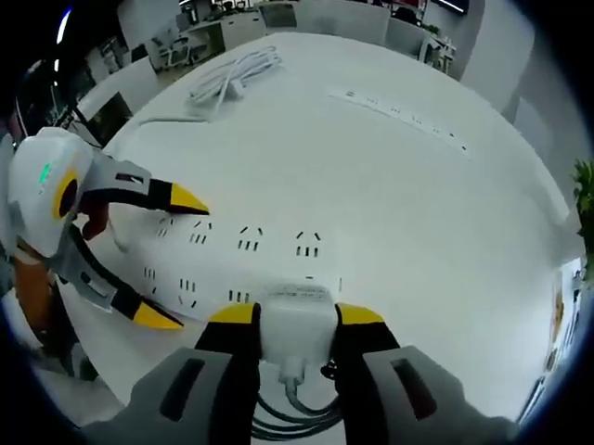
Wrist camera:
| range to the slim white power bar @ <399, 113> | 25.9 cm. |
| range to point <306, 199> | 19.0 cm. |
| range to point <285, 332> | 7.8 cm. |
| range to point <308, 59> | 36.2 cm. |
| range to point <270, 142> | 22.6 cm. |
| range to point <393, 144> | 22.5 cm. |
